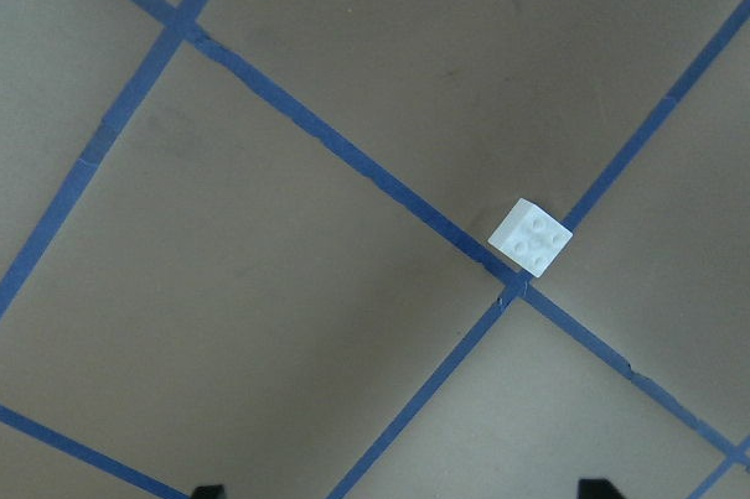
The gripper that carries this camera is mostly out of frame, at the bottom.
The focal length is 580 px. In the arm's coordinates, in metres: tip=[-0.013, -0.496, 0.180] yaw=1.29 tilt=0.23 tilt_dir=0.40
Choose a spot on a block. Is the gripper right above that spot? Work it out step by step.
Block: at (528, 237)
Going straight down, the gripper lands at: (329, 297)
Offset right in the image ≈ 0.111 m
Offset up in the image ≈ 0.034 m
Image right, in the arm's axes = (cos(yaw), sin(yaw)) = (cos(1.29), sin(1.29)) = (0.277, 0.961)
Image up, in the arm's axes = (-sin(yaw), cos(yaw)) = (-0.961, 0.277)
Move = offset right × image right + offset up × image up = 0.111 × (0.277, 0.961) + 0.034 × (-0.961, 0.277) = (-0.002, 0.116) m
New position = tip + move = (-0.013, -0.496) + (-0.002, 0.116) = (-0.015, -0.380) m
Length of the move = √((-0.002)² + 0.116²) = 0.116 m
Lined up (within 0.02 m)? 0.116 ≥ 0.02, so no
